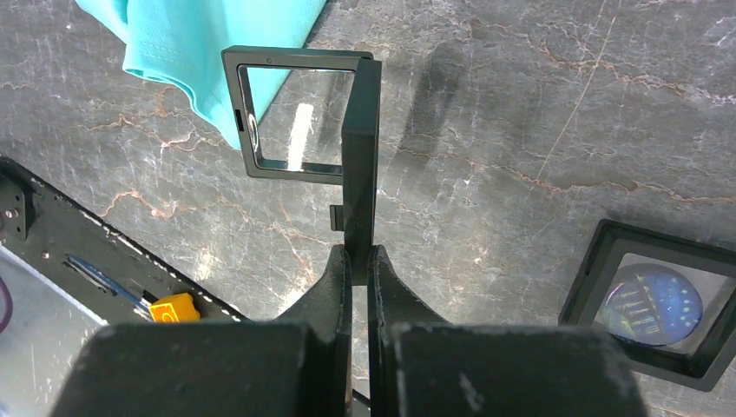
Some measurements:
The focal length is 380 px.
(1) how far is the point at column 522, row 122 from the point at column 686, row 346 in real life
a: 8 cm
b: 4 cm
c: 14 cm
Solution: c
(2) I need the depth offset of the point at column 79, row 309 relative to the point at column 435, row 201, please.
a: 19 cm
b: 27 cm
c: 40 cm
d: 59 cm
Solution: a
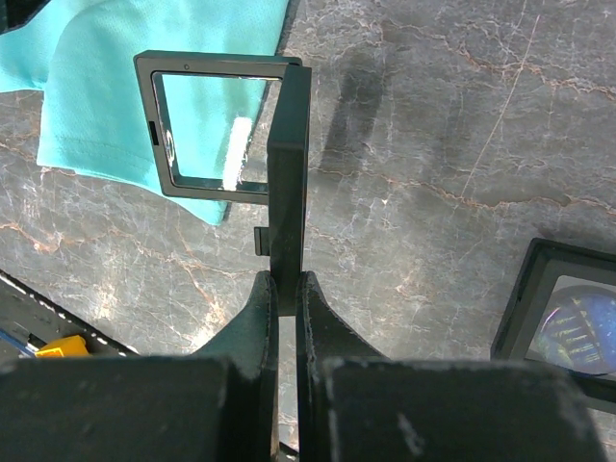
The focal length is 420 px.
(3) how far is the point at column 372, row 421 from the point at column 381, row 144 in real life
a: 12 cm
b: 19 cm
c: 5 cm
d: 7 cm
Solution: b
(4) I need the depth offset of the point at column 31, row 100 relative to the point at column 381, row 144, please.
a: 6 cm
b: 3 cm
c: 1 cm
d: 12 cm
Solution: a
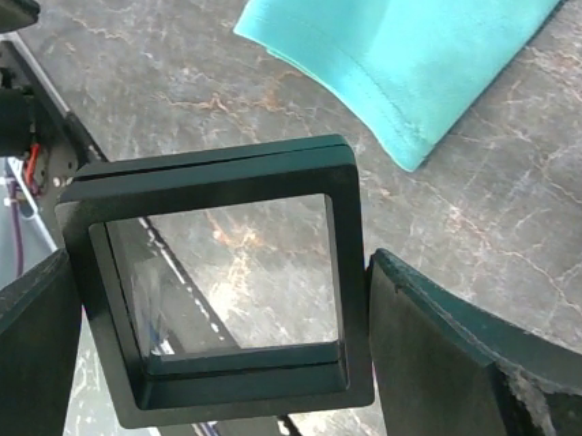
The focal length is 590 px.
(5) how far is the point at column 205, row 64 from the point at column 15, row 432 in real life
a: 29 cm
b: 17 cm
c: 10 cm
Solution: a
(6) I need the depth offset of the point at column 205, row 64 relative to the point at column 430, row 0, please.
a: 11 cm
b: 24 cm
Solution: a
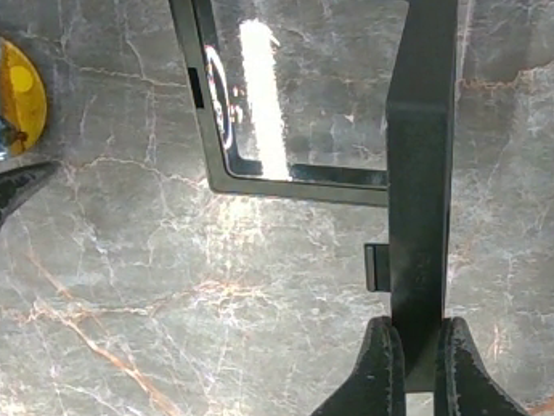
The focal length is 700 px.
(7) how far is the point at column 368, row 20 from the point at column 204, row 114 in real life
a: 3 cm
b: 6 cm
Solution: b
